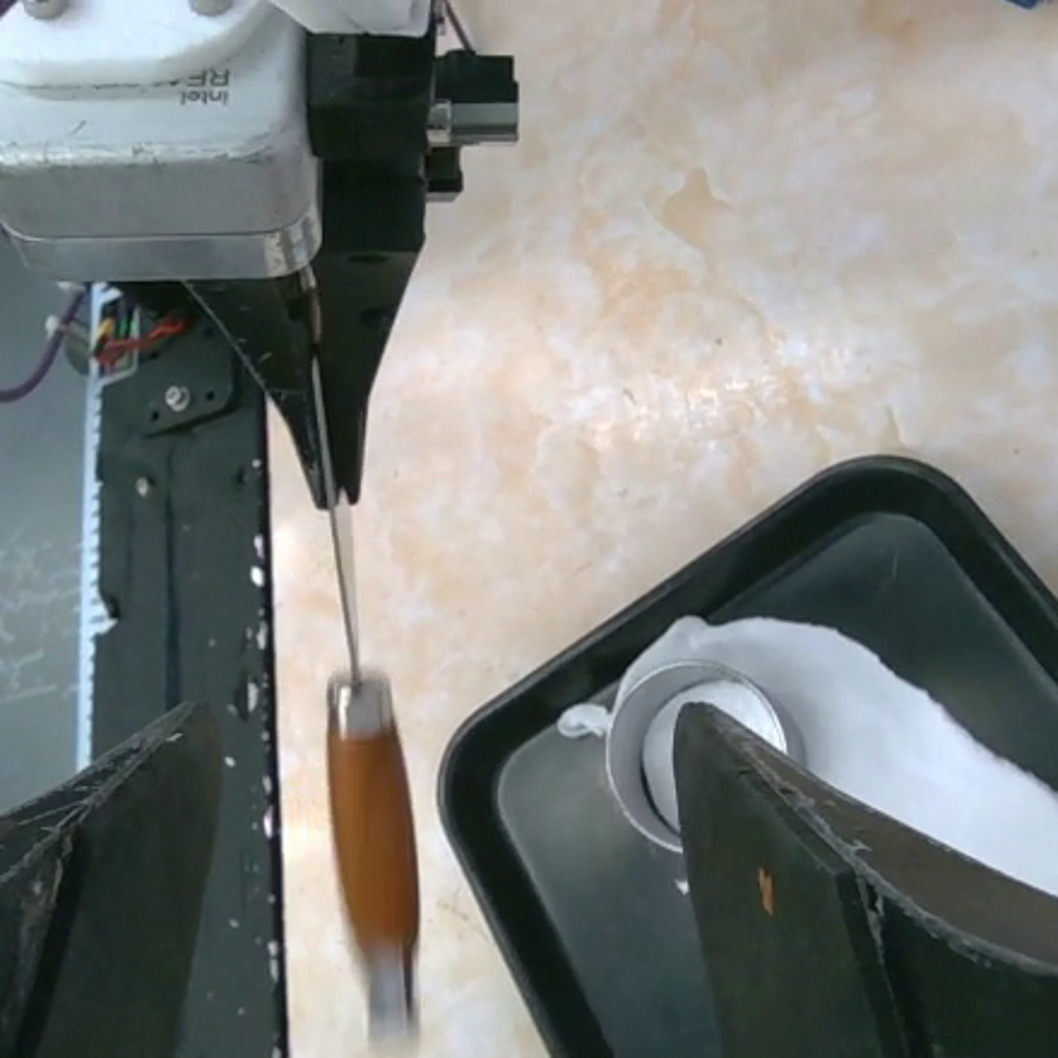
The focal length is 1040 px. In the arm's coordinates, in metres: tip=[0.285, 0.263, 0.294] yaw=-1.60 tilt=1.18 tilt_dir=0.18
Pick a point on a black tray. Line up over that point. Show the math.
Black tray: at (876, 556)
Spot straight below the gripper: (784, 810)
Error right in the picture ≈ 0.041 m
Error up in the picture ≈ 0.095 m
Picture right, in the arm's axes = (cos(yaw), sin(yaw)) = (cos(-1.60), sin(-1.60)) = (-0.029, -1.000)
Picture up, in the arm's axes = (-sin(yaw), cos(yaw)) = (1.000, -0.029)
Move = error right × picture right + error up × picture up = 0.041 × (-0.029, -1.000) + 0.095 × (1.000, -0.029) = (0.094, -0.044) m
New position = tip + move = (0.285, 0.263) + (0.094, -0.044) = (0.379, 0.219) m
Length of the move = √(0.094² + (-0.044)²) = 0.104 m
Lined up before moving (within 0.02 m)? 0.104 ≥ 0.02, so no
